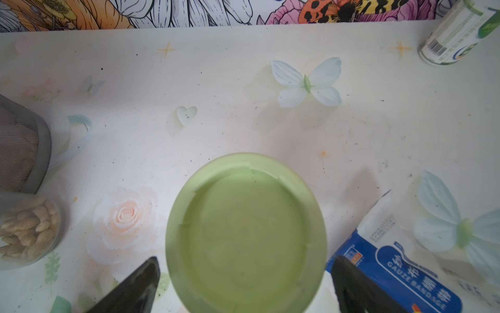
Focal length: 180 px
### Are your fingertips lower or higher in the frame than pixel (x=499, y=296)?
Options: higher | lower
higher

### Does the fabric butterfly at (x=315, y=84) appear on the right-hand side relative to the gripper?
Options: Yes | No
Yes

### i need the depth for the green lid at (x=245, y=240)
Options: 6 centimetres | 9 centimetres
9 centimetres

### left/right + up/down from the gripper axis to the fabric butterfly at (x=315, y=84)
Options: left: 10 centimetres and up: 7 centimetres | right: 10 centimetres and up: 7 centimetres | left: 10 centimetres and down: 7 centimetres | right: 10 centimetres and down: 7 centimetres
right: 10 centimetres and up: 7 centimetres

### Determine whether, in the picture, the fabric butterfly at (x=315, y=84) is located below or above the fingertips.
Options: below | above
above

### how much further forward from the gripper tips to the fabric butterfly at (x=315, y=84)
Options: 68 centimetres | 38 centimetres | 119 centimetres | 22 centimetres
22 centimetres

